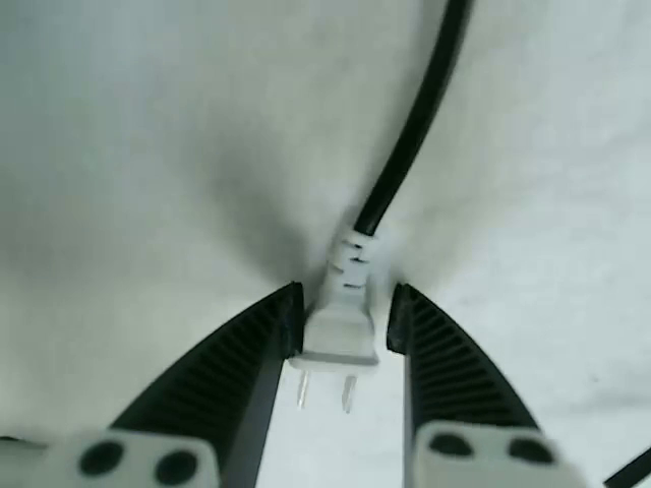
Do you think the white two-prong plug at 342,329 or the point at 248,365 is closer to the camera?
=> point at 248,365
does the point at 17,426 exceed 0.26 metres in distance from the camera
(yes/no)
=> No
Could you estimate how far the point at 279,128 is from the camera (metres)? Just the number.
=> 0.106
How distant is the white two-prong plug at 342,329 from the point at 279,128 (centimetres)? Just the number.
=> 5.5
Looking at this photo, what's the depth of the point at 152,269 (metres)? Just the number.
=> 0.125
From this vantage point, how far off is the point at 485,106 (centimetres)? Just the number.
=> 10.3
